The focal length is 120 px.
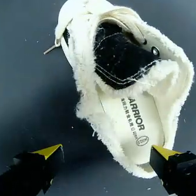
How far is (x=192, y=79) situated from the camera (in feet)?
0.234

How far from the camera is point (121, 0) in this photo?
0.184m

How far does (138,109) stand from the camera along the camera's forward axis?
0.142m

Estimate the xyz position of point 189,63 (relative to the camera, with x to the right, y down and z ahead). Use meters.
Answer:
(0.064, -0.025, 0.068)

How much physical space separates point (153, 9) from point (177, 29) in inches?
2.53

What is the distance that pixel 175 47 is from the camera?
0.237 ft

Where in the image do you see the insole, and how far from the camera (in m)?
(133, 121), 0.141 m

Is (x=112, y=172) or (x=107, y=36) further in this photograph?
(x=112, y=172)

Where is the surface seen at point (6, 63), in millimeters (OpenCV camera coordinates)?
(-156, -60, 161)

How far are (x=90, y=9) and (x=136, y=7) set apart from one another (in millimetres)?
154

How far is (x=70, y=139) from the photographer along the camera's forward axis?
16.0 cm

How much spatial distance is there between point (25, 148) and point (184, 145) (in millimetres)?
267

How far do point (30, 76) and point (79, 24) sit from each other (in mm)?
115

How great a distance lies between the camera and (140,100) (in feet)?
0.468

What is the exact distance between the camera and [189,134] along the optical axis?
0.172 metres

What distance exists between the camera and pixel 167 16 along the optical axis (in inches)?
7.44

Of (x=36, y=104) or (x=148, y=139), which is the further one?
(x=36, y=104)

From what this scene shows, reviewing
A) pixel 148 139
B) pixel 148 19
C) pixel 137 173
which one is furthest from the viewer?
pixel 148 19
